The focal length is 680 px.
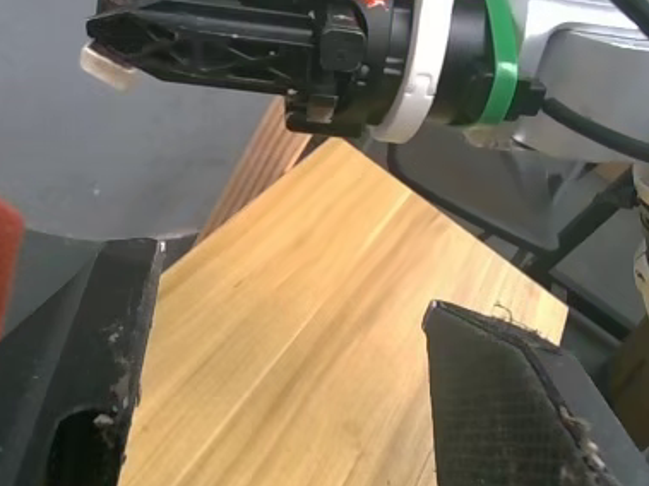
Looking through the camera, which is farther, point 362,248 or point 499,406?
point 362,248

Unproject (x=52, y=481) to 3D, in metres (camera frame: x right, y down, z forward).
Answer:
(-0.025, 0.022, 0.059)

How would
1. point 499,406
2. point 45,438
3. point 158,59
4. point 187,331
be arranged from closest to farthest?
point 45,438
point 499,406
point 158,59
point 187,331

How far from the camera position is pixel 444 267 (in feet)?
1.917

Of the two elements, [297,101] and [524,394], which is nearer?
[524,394]

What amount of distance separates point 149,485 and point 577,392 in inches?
13.80

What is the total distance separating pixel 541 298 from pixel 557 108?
372mm

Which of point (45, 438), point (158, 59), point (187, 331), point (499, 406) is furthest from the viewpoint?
point (187, 331)

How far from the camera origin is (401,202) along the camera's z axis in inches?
24.63

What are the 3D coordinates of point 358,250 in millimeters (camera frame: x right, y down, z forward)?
(28, 7, 576)

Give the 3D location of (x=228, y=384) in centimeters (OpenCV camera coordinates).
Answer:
(-6.5, 9.5, 44.5)

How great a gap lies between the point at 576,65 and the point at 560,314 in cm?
37.7

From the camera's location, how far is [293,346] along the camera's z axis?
0.485 meters

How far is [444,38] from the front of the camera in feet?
0.734

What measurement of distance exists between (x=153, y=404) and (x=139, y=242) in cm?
35.3

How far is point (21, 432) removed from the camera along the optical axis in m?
0.058

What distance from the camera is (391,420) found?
18.11 inches

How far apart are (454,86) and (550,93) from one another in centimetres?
3.8

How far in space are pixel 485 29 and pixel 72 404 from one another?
8.21 inches

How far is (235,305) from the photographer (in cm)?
49.9

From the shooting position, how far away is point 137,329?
71 millimetres

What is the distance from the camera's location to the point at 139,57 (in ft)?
0.680

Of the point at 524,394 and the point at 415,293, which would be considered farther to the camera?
the point at 415,293
